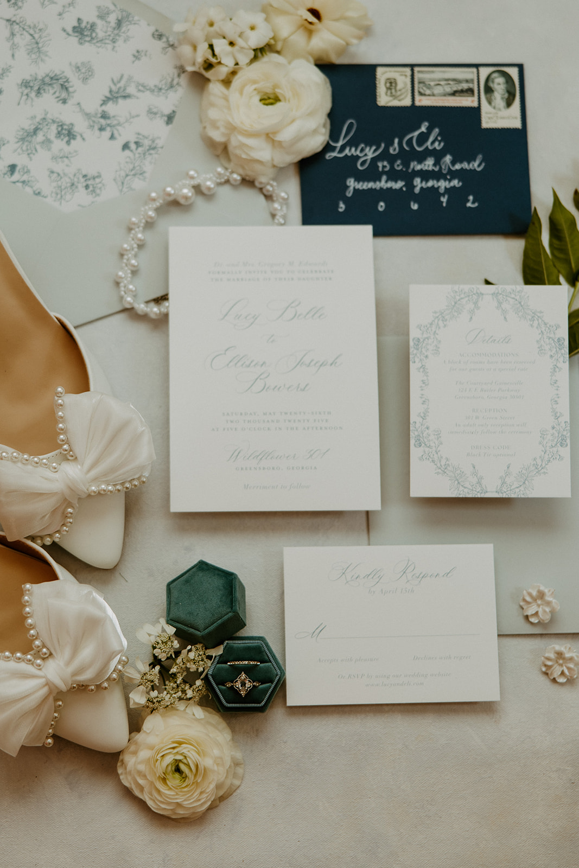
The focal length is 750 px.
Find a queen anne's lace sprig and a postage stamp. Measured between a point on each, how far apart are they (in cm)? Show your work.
Queen anne's lace sprig: pixel (169, 671), depth ≈ 43.0 cm
Postage stamp: pixel (445, 86), depth ≈ 48.7 cm
Gap in the image plane ≈ 39.9 cm
Depth gap = 48.7 - 43.0 = 5.7 cm
Straight-line distance = √(gap in the image plane² + depth gap²) = √(39.9² + 5.7²) = 40.3 cm
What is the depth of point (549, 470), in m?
0.46
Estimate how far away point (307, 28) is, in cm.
47.1
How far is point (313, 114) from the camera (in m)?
0.46
